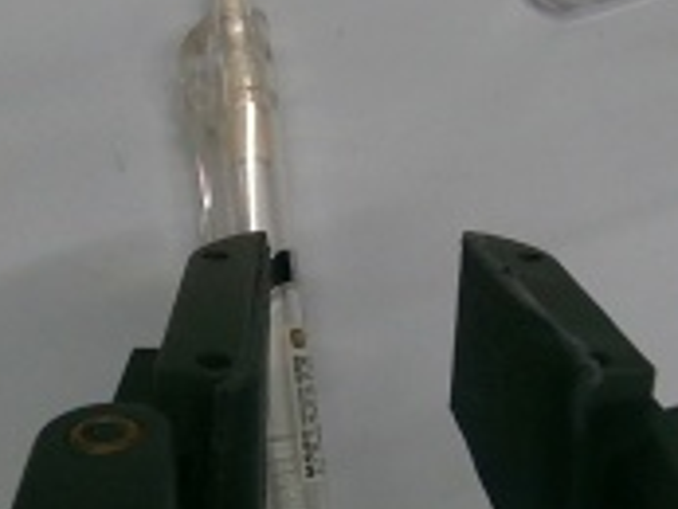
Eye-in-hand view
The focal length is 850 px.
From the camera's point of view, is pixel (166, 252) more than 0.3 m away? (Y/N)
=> N
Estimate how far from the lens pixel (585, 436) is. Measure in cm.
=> The camera is 7.9 cm from pixel (585, 436).
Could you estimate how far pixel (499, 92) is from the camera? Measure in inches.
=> Around 6.3 in.
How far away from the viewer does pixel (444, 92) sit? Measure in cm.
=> The camera is 15.8 cm from pixel (444, 92).
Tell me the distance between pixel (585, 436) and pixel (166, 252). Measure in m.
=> My estimate is 0.083 m.
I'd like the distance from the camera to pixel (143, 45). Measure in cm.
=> 14.9 cm, roughly.
